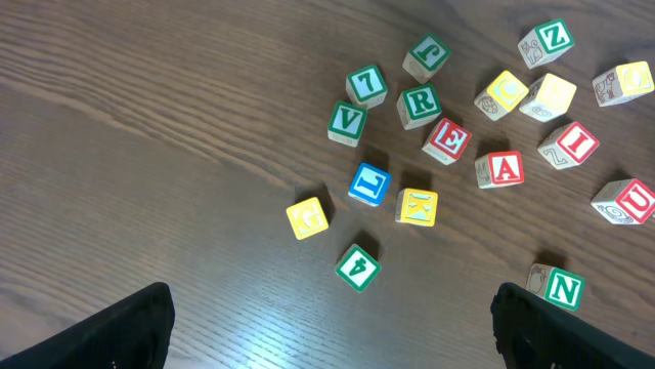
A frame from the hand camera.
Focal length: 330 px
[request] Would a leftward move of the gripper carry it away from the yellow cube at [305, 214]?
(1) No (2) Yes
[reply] (1) No
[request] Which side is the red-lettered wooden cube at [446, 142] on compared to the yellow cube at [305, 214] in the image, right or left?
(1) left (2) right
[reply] (2) right
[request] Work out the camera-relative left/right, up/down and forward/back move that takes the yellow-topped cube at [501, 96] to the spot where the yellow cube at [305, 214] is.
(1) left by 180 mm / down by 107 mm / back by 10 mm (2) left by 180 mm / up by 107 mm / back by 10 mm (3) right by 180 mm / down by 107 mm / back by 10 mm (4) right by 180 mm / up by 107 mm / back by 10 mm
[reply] (1) left by 180 mm / down by 107 mm / back by 10 mm
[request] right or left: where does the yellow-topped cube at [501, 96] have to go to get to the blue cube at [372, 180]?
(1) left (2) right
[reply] (1) left
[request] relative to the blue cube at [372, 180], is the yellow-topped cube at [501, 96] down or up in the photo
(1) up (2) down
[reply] (1) up
